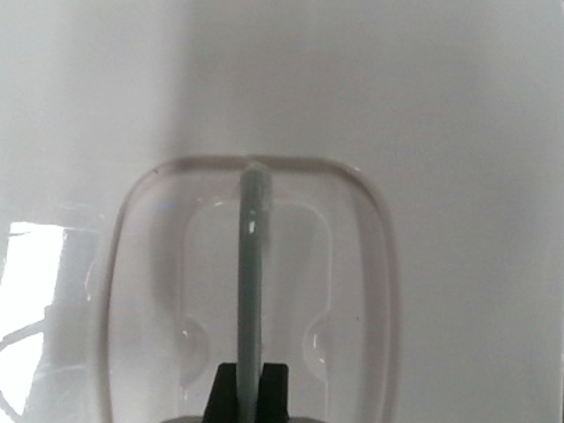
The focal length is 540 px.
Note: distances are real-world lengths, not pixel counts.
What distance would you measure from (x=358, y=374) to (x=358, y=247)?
1.79 inches

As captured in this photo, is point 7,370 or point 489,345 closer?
point 7,370

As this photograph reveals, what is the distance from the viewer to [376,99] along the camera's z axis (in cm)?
18.9

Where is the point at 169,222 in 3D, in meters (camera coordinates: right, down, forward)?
(-0.038, 0.004, 0.182)

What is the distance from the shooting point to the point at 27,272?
172mm

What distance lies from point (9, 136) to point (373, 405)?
0.497 ft

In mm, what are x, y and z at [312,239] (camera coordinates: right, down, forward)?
(11, 10, 193)

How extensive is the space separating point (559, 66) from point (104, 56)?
15.8cm

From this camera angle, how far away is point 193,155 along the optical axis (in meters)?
0.182

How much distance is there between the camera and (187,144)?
0.595ft

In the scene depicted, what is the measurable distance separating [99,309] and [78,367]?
20 mm

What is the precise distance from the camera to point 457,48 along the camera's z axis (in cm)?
18.8

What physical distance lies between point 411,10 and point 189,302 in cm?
12.7

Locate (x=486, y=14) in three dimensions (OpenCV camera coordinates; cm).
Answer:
(7.2, -6.9, 18.7)

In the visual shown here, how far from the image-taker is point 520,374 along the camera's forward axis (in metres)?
0.196

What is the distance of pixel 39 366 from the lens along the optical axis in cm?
17.3

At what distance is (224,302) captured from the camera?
185 millimetres

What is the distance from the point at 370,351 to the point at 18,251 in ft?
0.404

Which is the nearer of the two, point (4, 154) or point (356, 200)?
point (4, 154)

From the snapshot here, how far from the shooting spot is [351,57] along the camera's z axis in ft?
0.616

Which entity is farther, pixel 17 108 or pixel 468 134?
pixel 468 134
